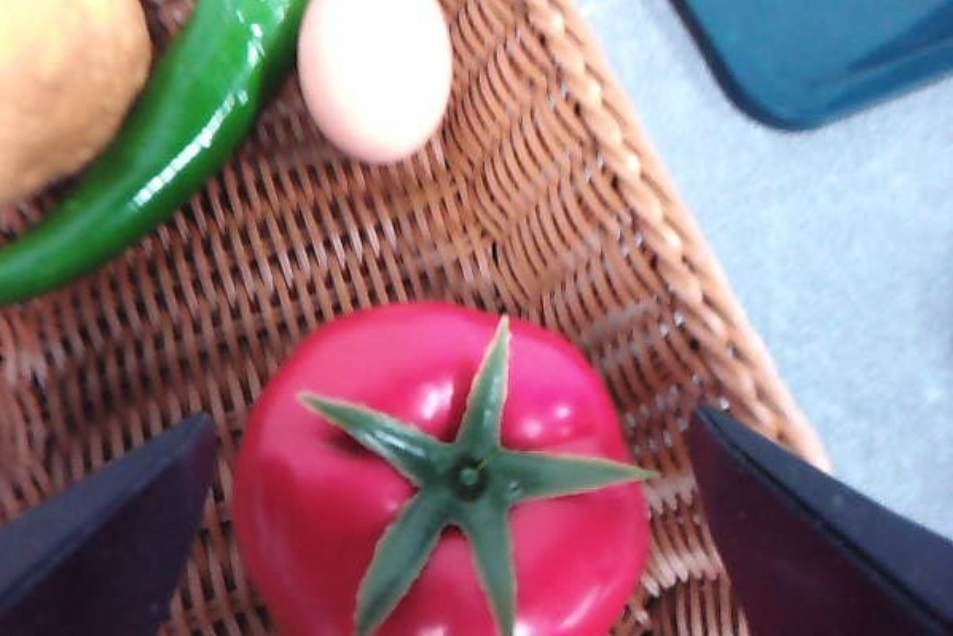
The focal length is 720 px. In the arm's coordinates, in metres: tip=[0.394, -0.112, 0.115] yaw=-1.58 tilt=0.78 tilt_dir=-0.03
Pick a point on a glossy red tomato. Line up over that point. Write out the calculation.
Glossy red tomato: at (443, 483)
Where the gripper would land: (460, 434)
Gap right in the image ≈ -0.003 m
Gap up in the image ≈ -0.008 m
Image right, in the arm's axes = (cos(yaw), sin(yaw)) = (cos(-1.58), sin(-1.58)) = (-0.009, -1.000)
Image up, in the arm's axes = (-sin(yaw), cos(yaw)) = (1.000, -0.009)
Move = gap right · image right + gap up · image up = -0.003 · (-0.009, -1.000) + (-0.008) · (1.000, -0.009) = (-0.008, 0.003) m
Goal = tip + move = (0.394, -0.112) + (-0.008, 0.003) = (0.386, -0.109) m
Length of the move = √((-0.008)² + 0.003²) = 0.009 m
Lined up to begin with (within 0.02 m)? 0.009 < 0.02, so yes
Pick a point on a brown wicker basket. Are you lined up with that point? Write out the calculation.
Brown wicker basket: at (572, 190)
Where the gripper would land: (460, 434)
Gap right in the image ≈ 0.030 m
Gap up in the image ≈ 0.067 m
Image right, in the arm's axes = (cos(yaw), sin(yaw)) = (cos(-1.58), sin(-1.58)) = (-0.009, -1.000)
Image up, in the arm's axes = (-sin(yaw), cos(yaw)) = (1.000, -0.009)
Move = gap right · image right + gap up · image up = 0.030 · (-0.009, -1.000) + 0.067 · (1.000, -0.009) = (0.067, -0.031) m
Goal = tip + move = (0.394, -0.112) + (0.067, -0.031) = (0.461, -0.143) m
Length of the move = √(0.067² + (-0.031)²) = 0.074 m
Lined up (within 0.02 m)? 0.074 ≥ 0.02, so no
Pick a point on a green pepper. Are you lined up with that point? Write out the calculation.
Green pepper: at (188, 110)
Where the gripper would land: (460, 434)
Gap right in the image ≈ -0.074 m
Gap up in the image ≈ 0.096 m
Image right, in the arm's axes = (cos(yaw), sin(yaw)) = (cos(-1.58), sin(-1.58)) = (-0.009, -1.000)
Image up, in the arm's axes = (-sin(yaw), cos(yaw)) = (1.000, -0.009)
Move = gap right · image right + gap up · image up = -0.074 · (-0.009, -1.000) + 0.096 · (1.000, -0.009) = (0.097, 0.073) m
Goal = tip + move = (0.394, -0.112) + (0.097, 0.073) = (0.491, -0.039) m
Length of the move = √(0.097² + 0.073²) = 0.121 m
Lined up (within 0.02 m)? 0.121 ≥ 0.02, so no
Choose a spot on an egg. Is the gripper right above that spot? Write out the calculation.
Egg: at (375, 58)
Where the gripper would land: (460, 434)
Gap right in the image ≈ -0.022 m
Gap up in the image ≈ 0.105 m
Image right, in the arm's axes = (cos(yaw), sin(yaw)) = (cos(-1.58), sin(-1.58)) = (-0.009, -1.000)
Image up, in the arm's axes = (-sin(yaw), cos(yaw)) = (1.000, -0.009)
Move = gap right · image right + gap up · image up = -0.022 · (-0.009, -1.000) + 0.105 · (1.000, -0.009) = (0.105, 0.021) m
Goal = tip + move = (0.394, -0.112) + (0.105, 0.021) = (0.499, -0.091) m
Length of the move = √(0.105² + 0.021²) = 0.107 m
Lined up (within 0.02 m)? 0.107 ≥ 0.02, so no
